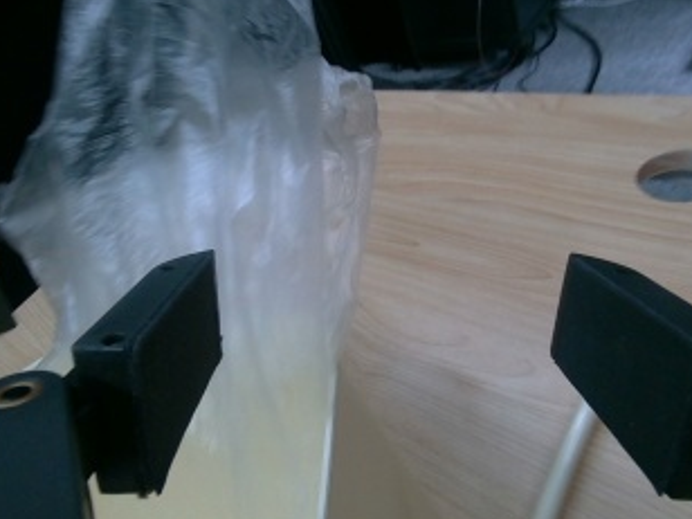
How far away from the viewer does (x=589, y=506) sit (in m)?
0.216

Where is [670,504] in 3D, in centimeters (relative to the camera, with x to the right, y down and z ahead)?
(13.6, 10.3, 20.5)

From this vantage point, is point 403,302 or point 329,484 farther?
point 403,302

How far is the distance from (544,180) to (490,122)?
0.320 ft

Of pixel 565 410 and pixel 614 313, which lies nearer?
pixel 614 313

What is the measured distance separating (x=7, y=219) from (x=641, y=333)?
9.50 inches

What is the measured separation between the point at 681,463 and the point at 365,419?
22.7 centimetres

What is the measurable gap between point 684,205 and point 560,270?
0.084 m

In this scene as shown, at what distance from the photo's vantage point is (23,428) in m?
0.059

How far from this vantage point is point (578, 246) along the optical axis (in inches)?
12.19

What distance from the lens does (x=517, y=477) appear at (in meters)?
0.235

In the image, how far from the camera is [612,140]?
0.358 meters

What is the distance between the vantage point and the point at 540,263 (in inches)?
12.25

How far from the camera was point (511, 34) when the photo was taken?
1494 mm

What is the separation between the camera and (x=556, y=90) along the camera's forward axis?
1.432 m

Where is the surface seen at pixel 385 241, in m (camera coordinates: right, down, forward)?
(0.031, -0.014, 0.382)

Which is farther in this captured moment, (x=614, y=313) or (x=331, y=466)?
(x=331, y=466)
